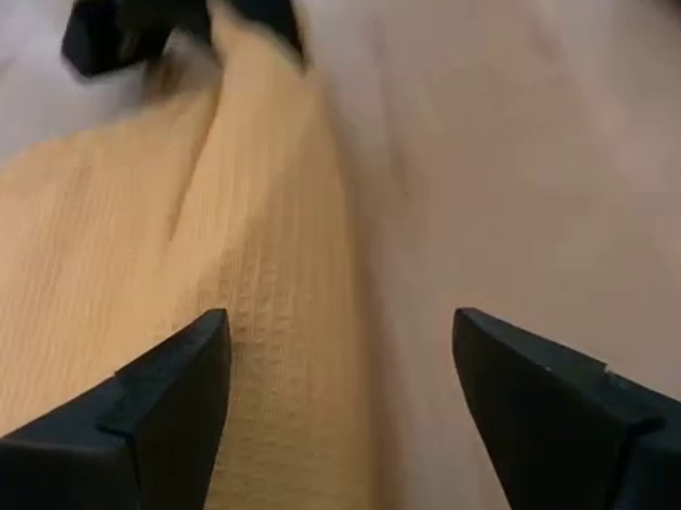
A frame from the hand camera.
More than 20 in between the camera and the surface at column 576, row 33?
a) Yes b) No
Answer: b
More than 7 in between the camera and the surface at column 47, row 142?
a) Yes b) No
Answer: a
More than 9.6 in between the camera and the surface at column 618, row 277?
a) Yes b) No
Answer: b
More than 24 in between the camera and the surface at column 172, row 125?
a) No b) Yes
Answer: a
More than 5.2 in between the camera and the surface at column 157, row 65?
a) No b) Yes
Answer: b
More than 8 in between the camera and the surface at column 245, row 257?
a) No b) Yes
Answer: a
